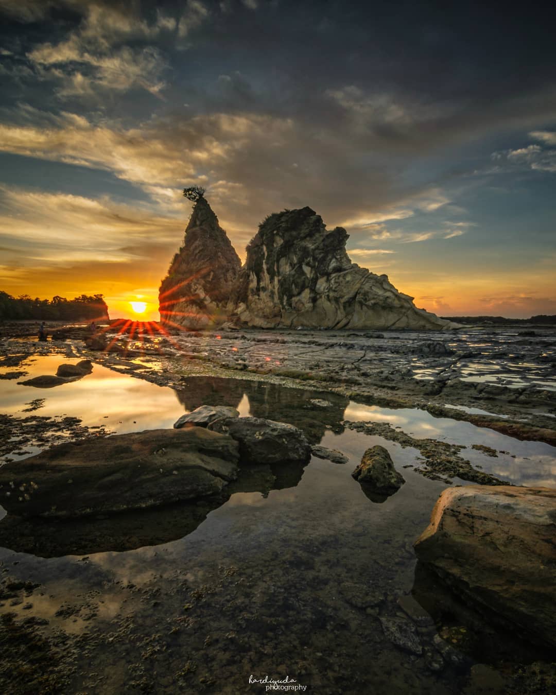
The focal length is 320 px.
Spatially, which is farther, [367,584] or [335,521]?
[335,521]

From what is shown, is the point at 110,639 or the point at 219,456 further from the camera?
the point at 219,456

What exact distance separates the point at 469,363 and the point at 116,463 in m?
18.4

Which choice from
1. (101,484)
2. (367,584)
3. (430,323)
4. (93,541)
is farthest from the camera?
(430,323)

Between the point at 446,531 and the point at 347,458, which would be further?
the point at 347,458

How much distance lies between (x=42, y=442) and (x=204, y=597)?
5903mm

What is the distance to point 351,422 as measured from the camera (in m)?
8.95

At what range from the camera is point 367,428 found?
834 centimetres

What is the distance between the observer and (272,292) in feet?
222

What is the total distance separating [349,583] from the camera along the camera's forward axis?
344 centimetres

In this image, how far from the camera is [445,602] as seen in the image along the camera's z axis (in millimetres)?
3215

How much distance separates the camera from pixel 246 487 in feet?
18.3

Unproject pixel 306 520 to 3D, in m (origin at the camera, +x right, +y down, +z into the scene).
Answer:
(0.41, 2.49, 4.58)

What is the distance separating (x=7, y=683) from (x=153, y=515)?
2339 millimetres

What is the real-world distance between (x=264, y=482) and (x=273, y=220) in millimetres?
71540

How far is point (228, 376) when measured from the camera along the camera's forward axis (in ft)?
53.2

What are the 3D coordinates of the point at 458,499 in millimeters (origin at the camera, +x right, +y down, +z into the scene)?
(2138, 1797, 3752)

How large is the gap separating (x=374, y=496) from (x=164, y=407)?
7.15 metres

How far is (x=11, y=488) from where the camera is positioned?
4613 millimetres

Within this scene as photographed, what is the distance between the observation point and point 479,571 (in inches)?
124

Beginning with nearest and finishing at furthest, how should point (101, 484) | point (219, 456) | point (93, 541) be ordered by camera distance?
point (93, 541) < point (101, 484) < point (219, 456)

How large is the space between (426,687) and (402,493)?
9.66 feet

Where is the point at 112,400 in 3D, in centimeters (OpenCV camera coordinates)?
(-568, 183, 1089)
